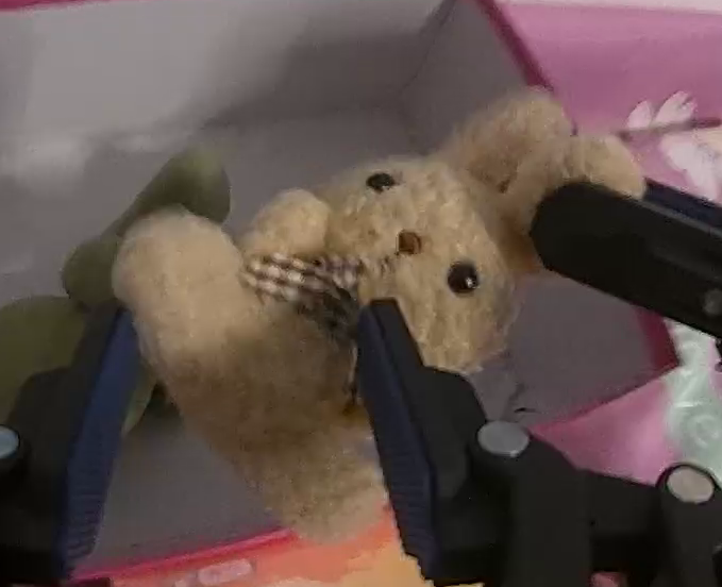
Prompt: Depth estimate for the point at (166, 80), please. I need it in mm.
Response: 236 mm

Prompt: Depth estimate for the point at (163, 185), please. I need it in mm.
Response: 186 mm

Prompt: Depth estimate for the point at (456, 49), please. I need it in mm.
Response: 263 mm

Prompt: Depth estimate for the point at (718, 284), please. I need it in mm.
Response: 97 mm

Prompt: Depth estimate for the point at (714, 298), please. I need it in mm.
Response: 98 mm

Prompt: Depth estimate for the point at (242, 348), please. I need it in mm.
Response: 102 mm

